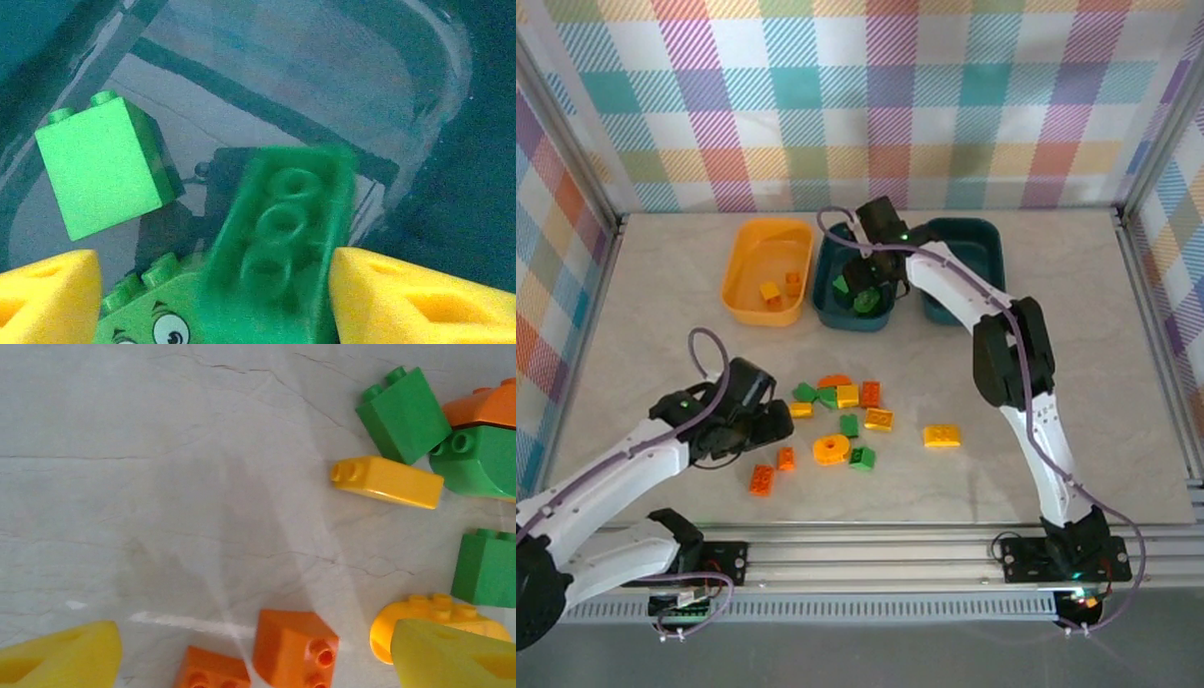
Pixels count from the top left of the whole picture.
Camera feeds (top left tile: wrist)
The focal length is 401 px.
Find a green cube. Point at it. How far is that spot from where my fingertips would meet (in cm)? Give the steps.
Where the fingertips would meet: pixel (214, 270), depth ≈ 9.3 cm
Green cube: pixel (101, 164), depth ≈ 12.9 cm
Forward = object depth - fingertip depth = 12.9 - 9.3 = 3.6 cm
Right of the fingertips ≈ -3.6 cm
Down from the fingertips ≈ -2.1 cm
Total distance = √(forward² + right² + down²) = √(3.6² + (-3.6)² + (-2.1)²) = 5.5 cm
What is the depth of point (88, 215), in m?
0.13
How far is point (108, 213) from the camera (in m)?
0.13
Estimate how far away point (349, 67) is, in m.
0.16
